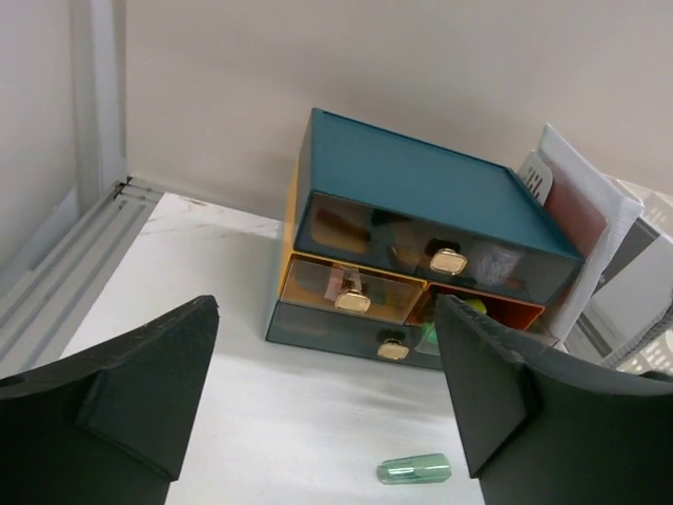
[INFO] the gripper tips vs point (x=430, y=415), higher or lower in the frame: higher
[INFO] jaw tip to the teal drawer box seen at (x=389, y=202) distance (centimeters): 29.1
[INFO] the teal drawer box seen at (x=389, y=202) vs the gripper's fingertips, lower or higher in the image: higher
